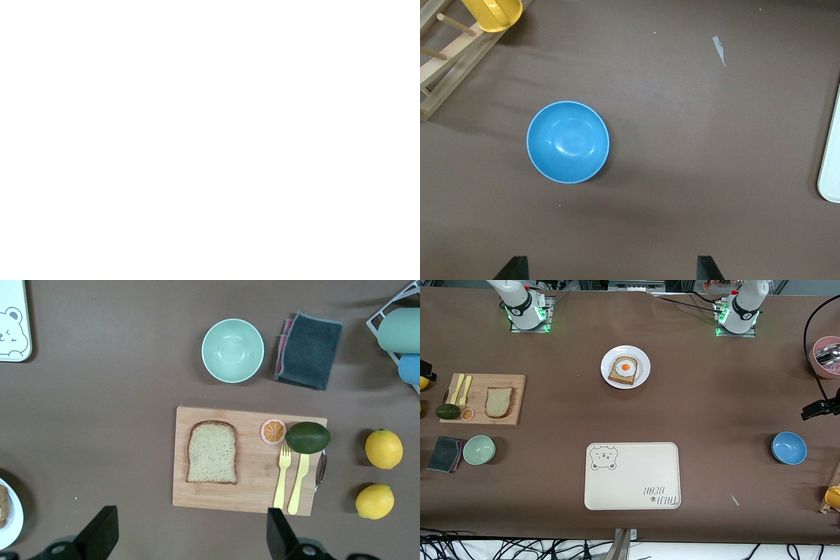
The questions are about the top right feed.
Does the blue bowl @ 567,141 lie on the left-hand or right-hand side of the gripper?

left

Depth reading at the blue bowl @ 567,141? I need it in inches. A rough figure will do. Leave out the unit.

20

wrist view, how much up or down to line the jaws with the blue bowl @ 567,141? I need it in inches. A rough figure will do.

2 up

